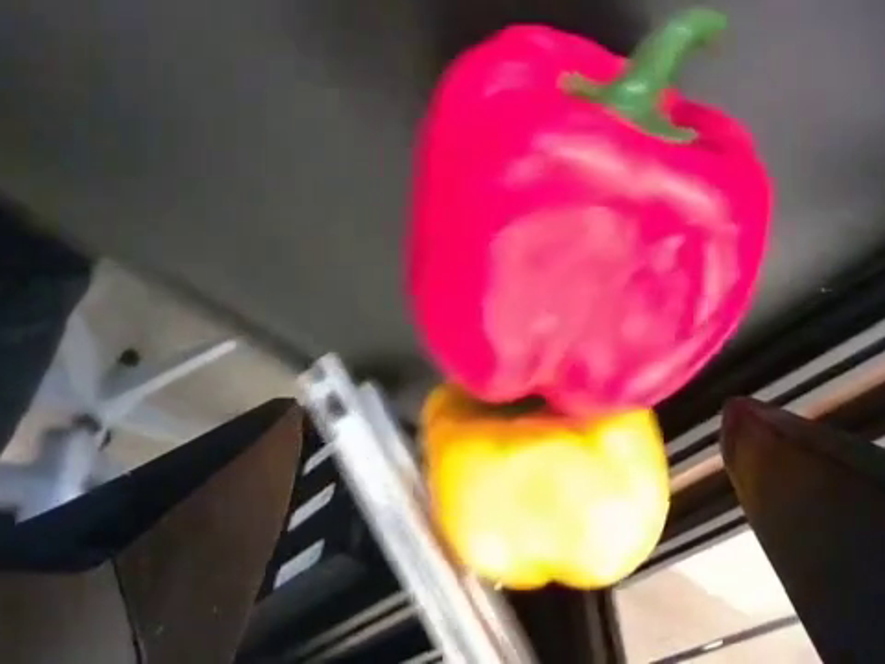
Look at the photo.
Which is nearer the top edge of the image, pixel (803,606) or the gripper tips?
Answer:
The gripper tips are closer to the top edge than pixel (803,606).
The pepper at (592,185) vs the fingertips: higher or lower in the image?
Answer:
In the image, the pepper at (592,185) appears higher than the fingertips.
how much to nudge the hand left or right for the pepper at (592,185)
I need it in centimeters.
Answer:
1.3 centimeters to the right.
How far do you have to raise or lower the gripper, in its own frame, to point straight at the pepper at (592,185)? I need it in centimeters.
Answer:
You'd move 4.1 centimeters up.
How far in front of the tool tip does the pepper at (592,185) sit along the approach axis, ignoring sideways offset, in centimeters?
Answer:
2.3 centimeters ahead.
